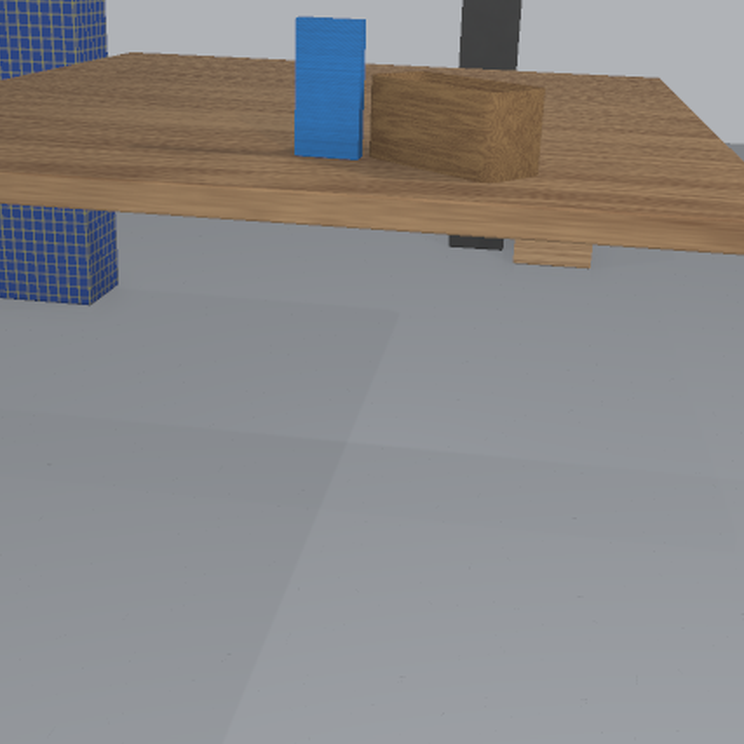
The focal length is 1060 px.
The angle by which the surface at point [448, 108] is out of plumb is 0°.
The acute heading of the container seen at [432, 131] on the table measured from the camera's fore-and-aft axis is 43°.
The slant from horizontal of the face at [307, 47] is 90°.
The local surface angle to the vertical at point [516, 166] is 0°.
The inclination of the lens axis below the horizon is 22°.
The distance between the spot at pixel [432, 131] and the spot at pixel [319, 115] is 0.123 meters.
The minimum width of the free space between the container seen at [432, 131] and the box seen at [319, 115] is 0.008 meters.
